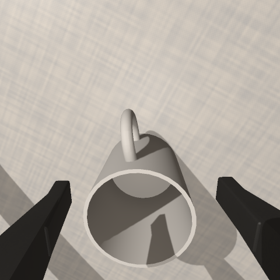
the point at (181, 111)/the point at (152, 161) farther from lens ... point at (181, 111)
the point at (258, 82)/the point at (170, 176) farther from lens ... point at (258, 82)
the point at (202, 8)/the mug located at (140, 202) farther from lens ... mug located at (140, 202)
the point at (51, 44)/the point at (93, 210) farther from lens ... point at (51, 44)
